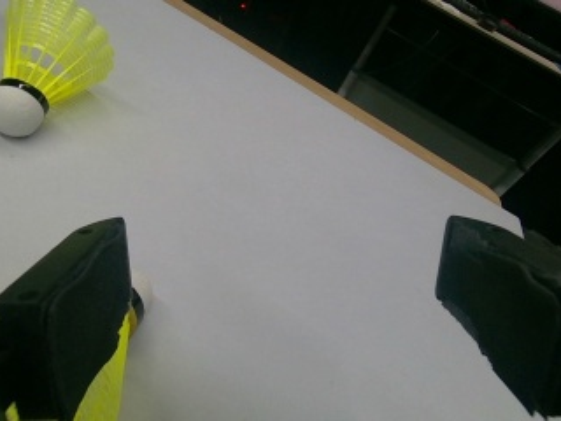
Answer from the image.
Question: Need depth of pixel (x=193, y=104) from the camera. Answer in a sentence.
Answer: From where the picture was taken, pixel (x=193, y=104) is about 30.6 cm away.

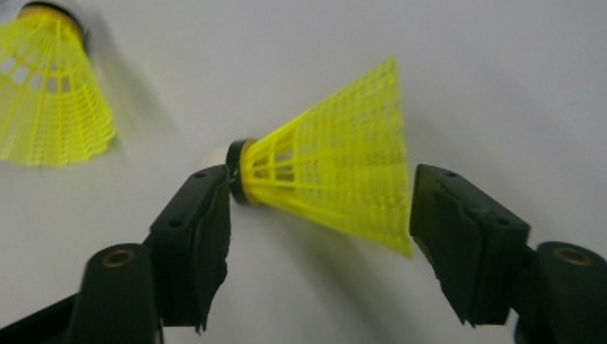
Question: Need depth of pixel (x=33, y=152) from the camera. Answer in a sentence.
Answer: From where the picture was taken, pixel (x=33, y=152) is about 14.9 cm away.

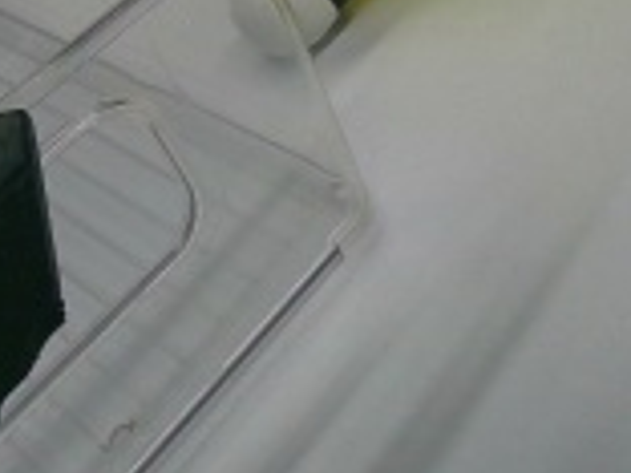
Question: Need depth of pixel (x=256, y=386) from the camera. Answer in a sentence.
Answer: From where the picture was taken, pixel (x=256, y=386) is about 16.8 cm away.

